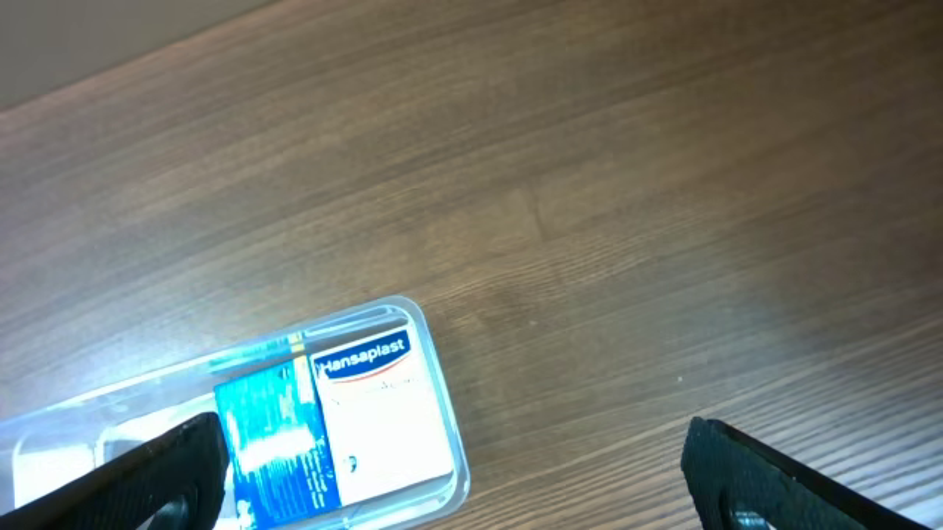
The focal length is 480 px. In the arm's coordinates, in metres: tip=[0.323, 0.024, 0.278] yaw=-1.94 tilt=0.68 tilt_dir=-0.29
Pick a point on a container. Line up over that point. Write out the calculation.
Container: pixel (364, 348)
Where the gripper would land: (494, 400)
Gap right in the image ≈ -0.093 m
Gap up in the image ≈ 0.037 m
Image right, in the arm's axes = (cos(yaw), sin(yaw)) = (cos(-1.94), sin(-1.94)) = (-0.361, -0.933)
Image up, in the arm's axes = (-sin(yaw), cos(yaw)) = (0.933, -0.361)
Move = gap right × image right + gap up × image up = -0.093 × (-0.361, -0.933) + 0.037 × (0.933, -0.361) = (0.068, 0.073) m
New position = tip + move = (0.323, 0.024) + (0.068, 0.073) = (0.391, 0.097) m
Length of the move = √(0.068² + 0.073²) = 0.100 m
Lined up to begin with (within 0.02 m)? 0.100 ≥ 0.02, so no
